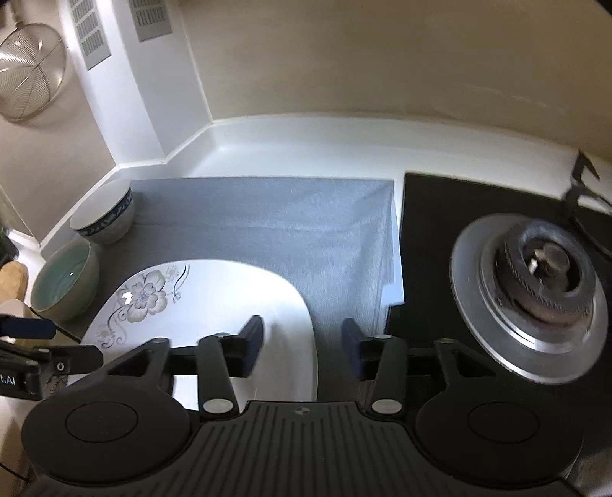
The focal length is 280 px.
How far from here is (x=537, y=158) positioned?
1.086ft

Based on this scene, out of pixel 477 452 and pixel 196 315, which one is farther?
pixel 196 315

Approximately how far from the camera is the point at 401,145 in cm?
41.6

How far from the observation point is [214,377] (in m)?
0.070

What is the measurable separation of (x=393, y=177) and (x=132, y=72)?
16.44 inches

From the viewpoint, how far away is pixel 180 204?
39.4cm

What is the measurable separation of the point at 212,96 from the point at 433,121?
393 millimetres

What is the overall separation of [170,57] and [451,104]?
0.463 meters

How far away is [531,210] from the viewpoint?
0.950 ft

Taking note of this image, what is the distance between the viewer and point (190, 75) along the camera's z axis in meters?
0.417

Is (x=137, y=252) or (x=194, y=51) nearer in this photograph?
(x=137, y=252)

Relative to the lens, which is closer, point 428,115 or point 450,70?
point 450,70

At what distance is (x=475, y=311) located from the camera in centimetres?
21.6

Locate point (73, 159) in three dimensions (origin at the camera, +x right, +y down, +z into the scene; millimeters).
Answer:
(-405, -169, 365)

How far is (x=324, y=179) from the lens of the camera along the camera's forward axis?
0.380 meters

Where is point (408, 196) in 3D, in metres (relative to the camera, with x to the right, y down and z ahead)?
(0.132, -0.073, 0.337)

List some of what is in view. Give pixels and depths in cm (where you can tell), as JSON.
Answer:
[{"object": "teal-glazed bowl", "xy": [65, 283], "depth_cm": 30.9}, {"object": "blue band", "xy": [103, 218]}, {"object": "gas burner", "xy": [536, 298], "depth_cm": 17.8}, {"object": "wire strainer", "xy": [27, 73]}, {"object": "grey mat", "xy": [268, 214], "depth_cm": 34.7}]

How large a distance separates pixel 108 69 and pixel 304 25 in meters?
0.314
